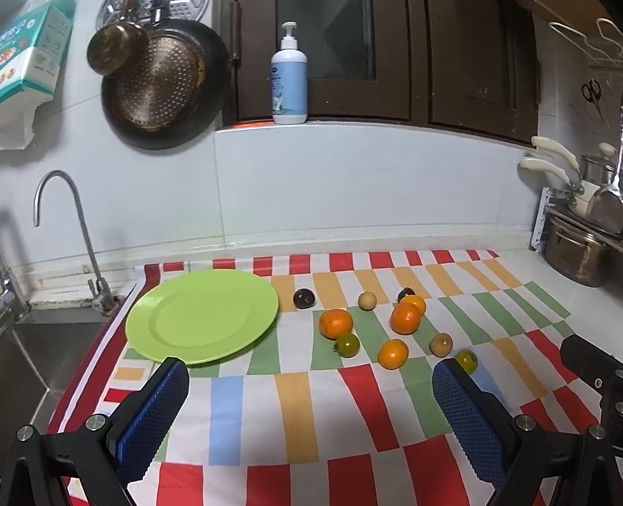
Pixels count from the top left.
Judge whether the soap bottle near (289, 78) lies more than 20 cm away from the camera. Answer yes or no.

Yes.

Estimate the camera's range to the empty green plate near (201, 314). Use centimeters. Reply in plain English.

Depth: 38.8 cm.

The spot at (464, 58) vs the striped cloth near (294, 430): how much deeper into the scene is the first in centimeters? Reply in plain English.

The gap is 25.0 cm.

How far back from the lens is the spot at (384, 342) in centimeters? Reply in plain English.

Approximately 34.0 cm.

Where along the depth axis is the spot at (235, 283), counting from the camera in centimeters? Reply in plain English.

About 44.8 cm.

What's the distance to the spot at (282, 457) from the camera position in centimeters? Reply in plain English.

About 20.4 cm from the camera.

Estimate the real-world distance between the spot at (350, 385) and the soap bottle near (289, 78). Use centimeters. Reply in plain English.

approx 44.7 cm

